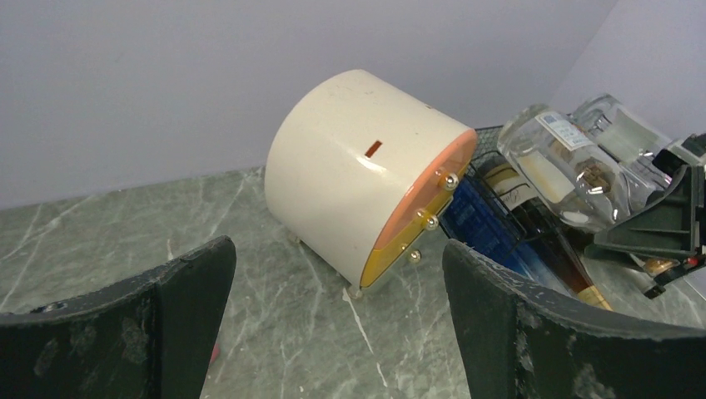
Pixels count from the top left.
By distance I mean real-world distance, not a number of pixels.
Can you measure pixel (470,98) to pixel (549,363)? 75.6 centimetres
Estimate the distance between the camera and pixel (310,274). 53.1 centimetres
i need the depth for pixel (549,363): 6.9 centimetres
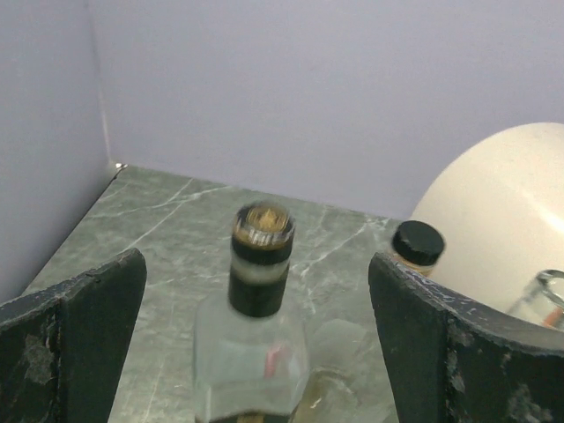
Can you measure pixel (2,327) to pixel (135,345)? 37.0 centimetres
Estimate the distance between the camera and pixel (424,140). 55.0 centimetres
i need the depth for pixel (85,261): 47.7 centimetres
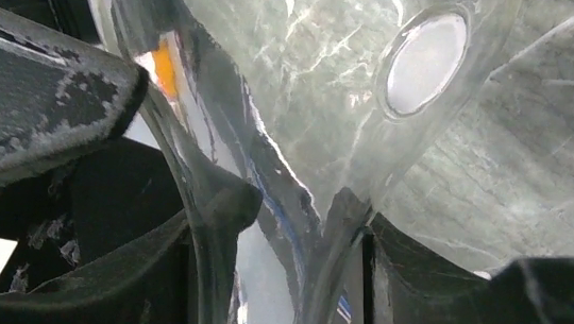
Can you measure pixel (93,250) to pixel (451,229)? 15.5 centimetres
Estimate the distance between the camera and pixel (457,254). 22.0 centimetres
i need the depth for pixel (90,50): 7.1 centimetres
